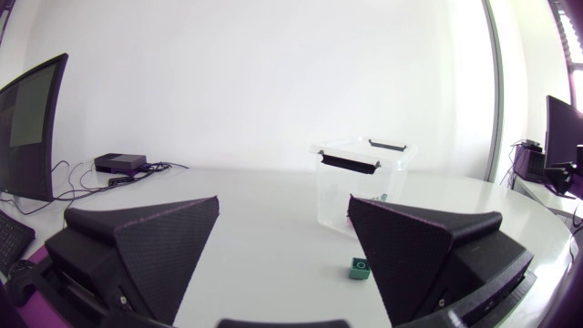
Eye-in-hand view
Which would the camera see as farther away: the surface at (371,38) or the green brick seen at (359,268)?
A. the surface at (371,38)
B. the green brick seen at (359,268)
A
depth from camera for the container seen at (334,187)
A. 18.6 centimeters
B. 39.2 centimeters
B
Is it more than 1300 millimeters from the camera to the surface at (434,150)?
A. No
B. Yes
A
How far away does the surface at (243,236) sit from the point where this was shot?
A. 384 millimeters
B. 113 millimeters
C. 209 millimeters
A
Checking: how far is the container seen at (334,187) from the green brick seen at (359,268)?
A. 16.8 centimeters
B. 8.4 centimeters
A
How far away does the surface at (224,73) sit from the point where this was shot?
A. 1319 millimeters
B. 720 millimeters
B
